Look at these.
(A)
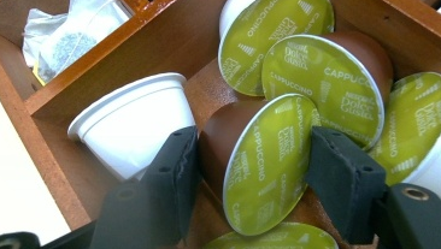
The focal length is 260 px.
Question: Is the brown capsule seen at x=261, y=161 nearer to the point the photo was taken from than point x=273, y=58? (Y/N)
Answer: Y.

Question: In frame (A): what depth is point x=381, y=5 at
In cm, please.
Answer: Approximately 8.9 cm.

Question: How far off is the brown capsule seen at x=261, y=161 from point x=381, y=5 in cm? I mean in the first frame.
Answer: Approximately 6.9 cm.

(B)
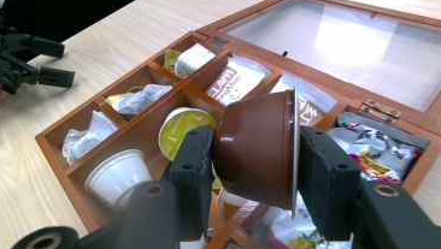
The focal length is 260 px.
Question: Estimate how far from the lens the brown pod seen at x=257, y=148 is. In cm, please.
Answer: Approximately 8.7 cm.

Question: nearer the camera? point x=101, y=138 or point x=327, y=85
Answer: Point x=327, y=85.

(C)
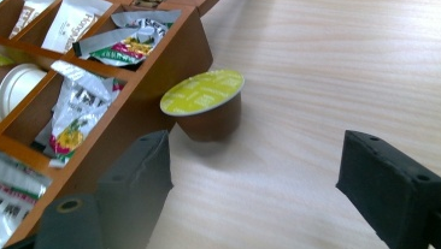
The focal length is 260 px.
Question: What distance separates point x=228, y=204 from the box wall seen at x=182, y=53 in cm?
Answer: Approximately 10.4 cm.

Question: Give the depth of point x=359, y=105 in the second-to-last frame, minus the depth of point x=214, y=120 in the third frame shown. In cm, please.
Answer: 3.2 cm.

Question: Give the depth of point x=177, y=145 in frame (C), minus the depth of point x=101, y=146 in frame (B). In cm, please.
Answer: -3.3 cm.

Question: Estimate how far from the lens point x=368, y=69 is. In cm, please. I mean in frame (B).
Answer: Approximately 26.3 cm.

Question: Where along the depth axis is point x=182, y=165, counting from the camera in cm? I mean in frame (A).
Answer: Approximately 7.4 cm.

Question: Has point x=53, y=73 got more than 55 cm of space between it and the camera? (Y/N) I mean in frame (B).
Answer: N.

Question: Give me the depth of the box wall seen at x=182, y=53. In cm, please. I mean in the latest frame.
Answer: Approximately 18.0 cm.

